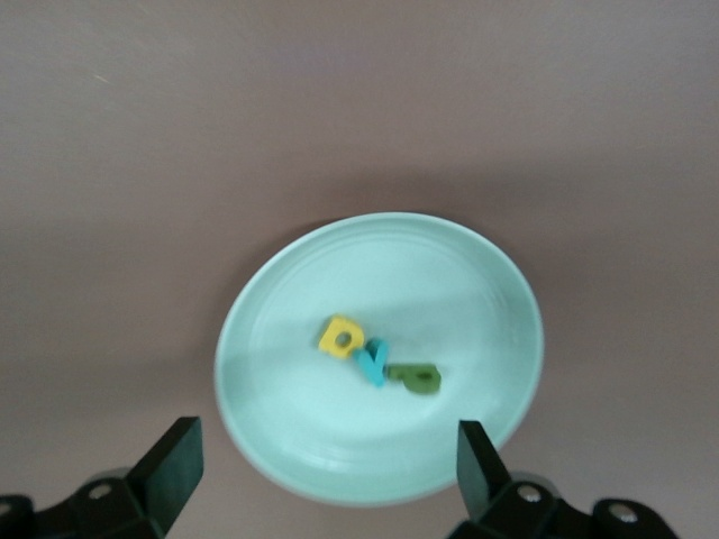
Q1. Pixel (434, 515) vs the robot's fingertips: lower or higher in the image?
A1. lower

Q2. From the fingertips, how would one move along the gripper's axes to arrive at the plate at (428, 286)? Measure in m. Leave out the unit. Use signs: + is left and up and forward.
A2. -0.053, 0.037, 0.111

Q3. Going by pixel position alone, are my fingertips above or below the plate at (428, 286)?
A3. below

